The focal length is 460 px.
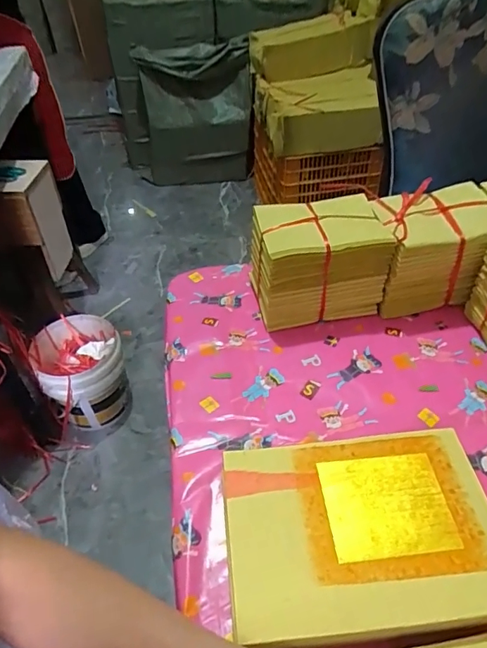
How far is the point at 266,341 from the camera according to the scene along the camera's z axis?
2.088 feet

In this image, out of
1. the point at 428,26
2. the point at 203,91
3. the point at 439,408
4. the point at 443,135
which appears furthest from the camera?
the point at 203,91

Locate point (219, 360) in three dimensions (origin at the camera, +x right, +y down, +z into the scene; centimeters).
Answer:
(-3.2, 4.9, 61.5)

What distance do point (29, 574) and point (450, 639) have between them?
324mm

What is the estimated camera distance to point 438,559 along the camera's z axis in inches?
15.01

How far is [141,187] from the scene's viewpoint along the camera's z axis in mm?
2466

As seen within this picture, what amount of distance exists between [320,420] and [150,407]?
98.9 cm

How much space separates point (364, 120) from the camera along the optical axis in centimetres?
166.1

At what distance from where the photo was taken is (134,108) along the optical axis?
239.0 cm

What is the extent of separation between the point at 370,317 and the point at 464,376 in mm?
144

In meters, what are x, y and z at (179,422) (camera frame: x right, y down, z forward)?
(-0.077, 0.118, 0.555)

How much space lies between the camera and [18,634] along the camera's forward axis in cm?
30.8

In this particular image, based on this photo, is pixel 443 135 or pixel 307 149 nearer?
pixel 443 135

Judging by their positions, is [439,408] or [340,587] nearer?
[340,587]

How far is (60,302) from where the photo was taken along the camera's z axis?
1829mm

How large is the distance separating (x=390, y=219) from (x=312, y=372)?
9.03 inches

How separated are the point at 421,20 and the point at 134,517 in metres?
1.363

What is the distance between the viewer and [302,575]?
1.236 feet

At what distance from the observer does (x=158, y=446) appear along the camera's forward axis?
1371 mm

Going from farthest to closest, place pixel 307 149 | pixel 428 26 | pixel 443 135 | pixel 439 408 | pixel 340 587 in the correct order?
pixel 307 149 → pixel 443 135 → pixel 428 26 → pixel 439 408 → pixel 340 587

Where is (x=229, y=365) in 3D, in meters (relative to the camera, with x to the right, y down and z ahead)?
(-0.019, 0.055, 0.608)

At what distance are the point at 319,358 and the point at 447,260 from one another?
208 mm

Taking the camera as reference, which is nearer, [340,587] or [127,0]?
[340,587]
